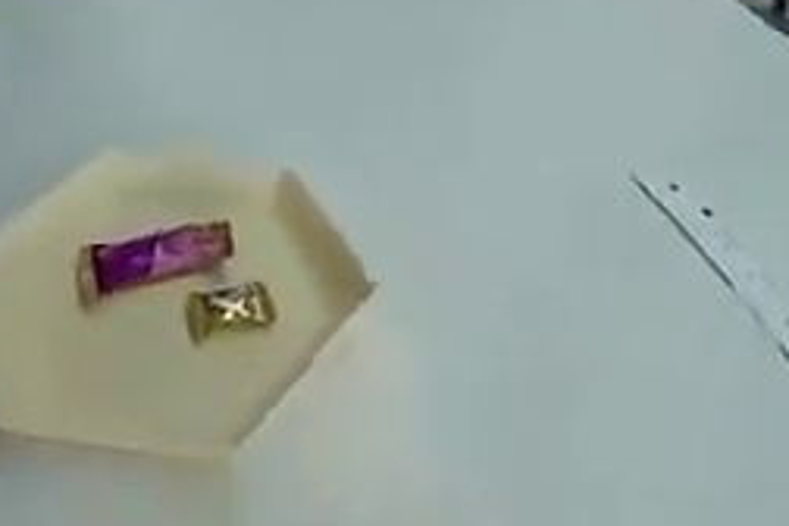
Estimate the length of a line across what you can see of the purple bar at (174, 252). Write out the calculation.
Physical size ≈ 7.9 cm
Edges: (91, 273), (231, 239)
Apparent size = sqrt((231 - 91)^2 + (273 - 239)^2) = 144 px
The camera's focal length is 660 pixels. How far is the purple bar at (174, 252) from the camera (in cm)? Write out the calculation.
Distance = focal length * physical size / apparent size = 660 * 7.9 / 144 = 36.2 cm
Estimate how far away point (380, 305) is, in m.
0.364
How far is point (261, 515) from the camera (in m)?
0.283
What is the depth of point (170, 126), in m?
0.457
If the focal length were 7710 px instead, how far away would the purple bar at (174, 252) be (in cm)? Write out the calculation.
Distance = focal length * physical size / apparent size = 7710 * 7.9 / 144 = 423.0 cm
